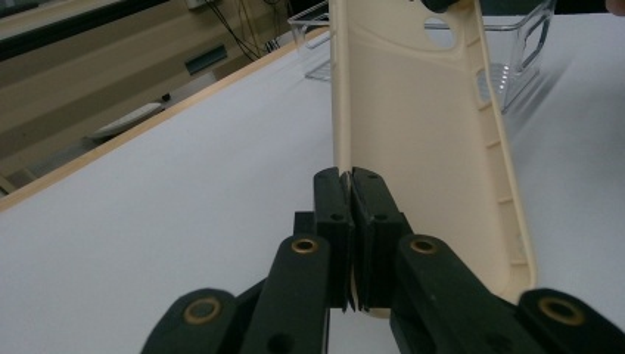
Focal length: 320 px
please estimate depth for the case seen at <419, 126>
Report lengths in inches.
Estimated at 7 inches.
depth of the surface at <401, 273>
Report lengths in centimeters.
About 7 centimeters.
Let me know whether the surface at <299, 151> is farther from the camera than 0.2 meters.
Yes.
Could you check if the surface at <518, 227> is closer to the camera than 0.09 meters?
No.
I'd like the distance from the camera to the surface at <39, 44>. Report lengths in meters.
About 0.82 meters from the camera.
